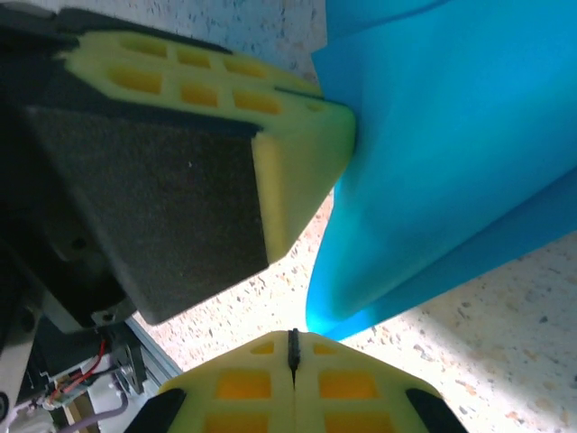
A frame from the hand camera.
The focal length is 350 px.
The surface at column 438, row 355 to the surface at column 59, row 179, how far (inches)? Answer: My estimate is 3.9 inches.
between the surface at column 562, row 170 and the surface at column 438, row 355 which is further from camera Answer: the surface at column 438, row 355
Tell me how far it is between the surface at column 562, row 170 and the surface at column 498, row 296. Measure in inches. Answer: It comes to 1.2 inches.
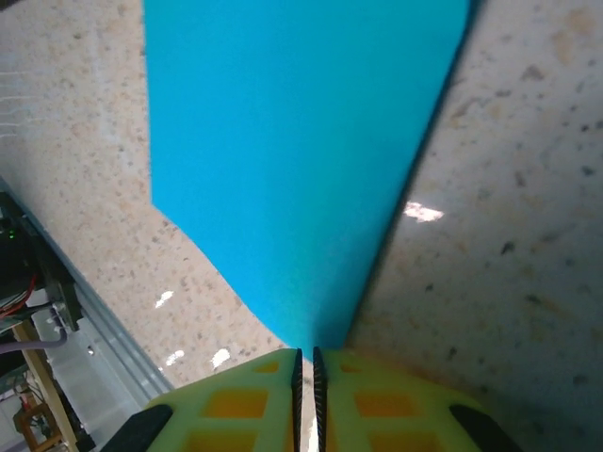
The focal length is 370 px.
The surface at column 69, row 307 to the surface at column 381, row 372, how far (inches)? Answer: My estimate is 13.4 inches.
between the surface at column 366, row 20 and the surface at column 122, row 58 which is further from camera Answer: the surface at column 122, row 58
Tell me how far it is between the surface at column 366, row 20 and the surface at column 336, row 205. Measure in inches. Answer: It comes to 1.4 inches.
